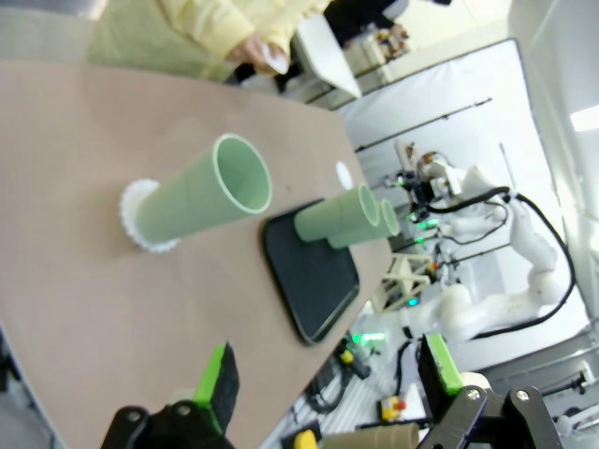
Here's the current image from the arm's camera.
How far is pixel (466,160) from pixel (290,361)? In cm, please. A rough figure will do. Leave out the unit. 298
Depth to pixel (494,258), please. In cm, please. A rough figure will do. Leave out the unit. 254
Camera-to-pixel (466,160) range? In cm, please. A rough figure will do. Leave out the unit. 292
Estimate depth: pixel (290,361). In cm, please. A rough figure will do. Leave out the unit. 57
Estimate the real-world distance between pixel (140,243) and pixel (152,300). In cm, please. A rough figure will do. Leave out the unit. 7
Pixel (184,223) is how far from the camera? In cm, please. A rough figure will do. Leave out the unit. 36
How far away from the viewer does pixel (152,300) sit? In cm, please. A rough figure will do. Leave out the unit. 38
